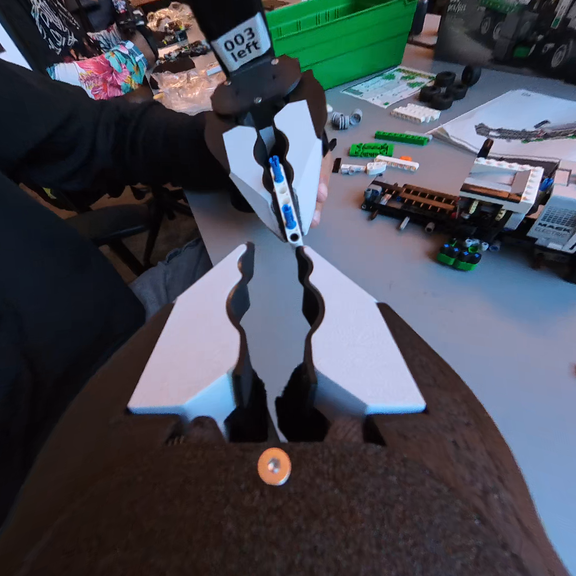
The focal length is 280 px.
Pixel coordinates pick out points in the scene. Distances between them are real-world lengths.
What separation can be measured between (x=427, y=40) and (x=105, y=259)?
2.602ft

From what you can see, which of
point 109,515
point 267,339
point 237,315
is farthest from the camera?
point 267,339

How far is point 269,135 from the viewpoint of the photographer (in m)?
0.22

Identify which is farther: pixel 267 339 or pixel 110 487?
pixel 267 339

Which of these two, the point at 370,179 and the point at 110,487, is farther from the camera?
the point at 370,179

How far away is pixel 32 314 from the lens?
0.895 ft

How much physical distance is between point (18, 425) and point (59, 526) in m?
0.32

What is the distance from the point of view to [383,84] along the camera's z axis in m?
0.50

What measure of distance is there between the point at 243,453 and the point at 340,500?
18mm

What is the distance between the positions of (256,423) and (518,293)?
23.4 cm

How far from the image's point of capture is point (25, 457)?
255 millimetres

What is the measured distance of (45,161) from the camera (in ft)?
1.05

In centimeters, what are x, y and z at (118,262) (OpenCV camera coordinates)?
(-83.5, -13.0, 131.9)

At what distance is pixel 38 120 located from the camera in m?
0.29

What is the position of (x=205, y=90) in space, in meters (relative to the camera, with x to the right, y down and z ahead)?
(-0.149, -0.356, 0.472)

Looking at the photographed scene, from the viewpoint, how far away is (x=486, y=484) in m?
0.05

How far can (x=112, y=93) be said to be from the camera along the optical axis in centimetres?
70.2

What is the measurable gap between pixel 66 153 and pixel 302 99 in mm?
311

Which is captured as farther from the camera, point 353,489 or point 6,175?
point 6,175

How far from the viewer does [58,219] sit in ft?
1.05

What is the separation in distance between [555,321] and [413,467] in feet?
0.80

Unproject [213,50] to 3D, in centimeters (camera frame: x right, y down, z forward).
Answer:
(-5.6, -17.8, 19.6)

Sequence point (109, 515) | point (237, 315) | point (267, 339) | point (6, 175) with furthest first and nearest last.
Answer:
point (6, 175) → point (267, 339) → point (237, 315) → point (109, 515)
